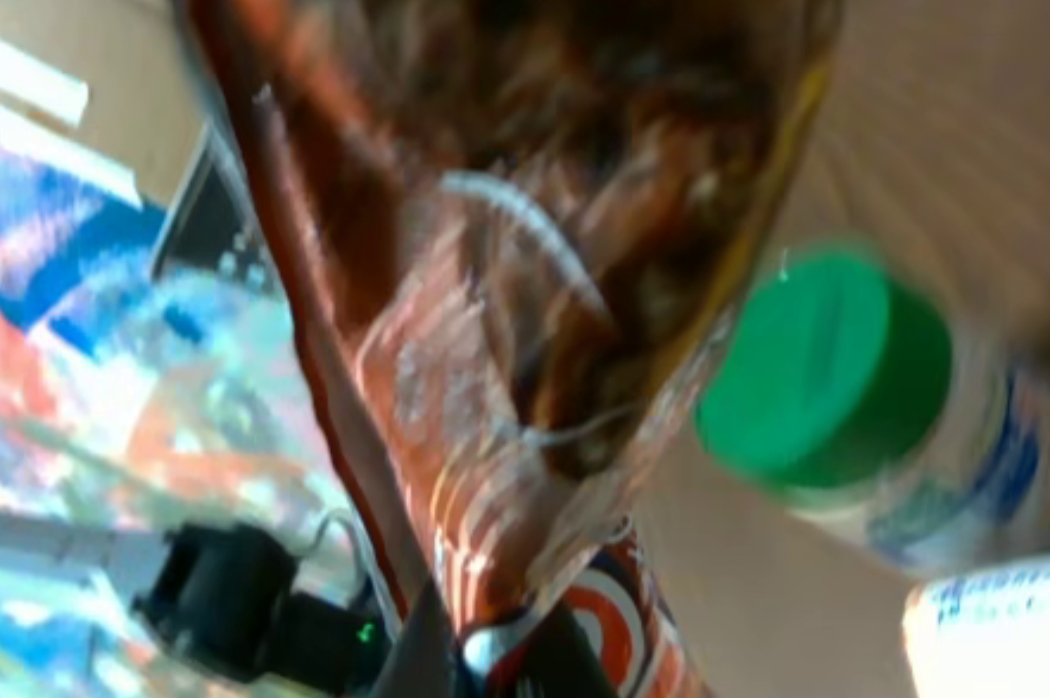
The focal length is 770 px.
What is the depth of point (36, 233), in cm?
95.7
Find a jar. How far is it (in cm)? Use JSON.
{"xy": [915, 442], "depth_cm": 18.0}
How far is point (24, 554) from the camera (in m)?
0.487
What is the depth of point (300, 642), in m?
0.499
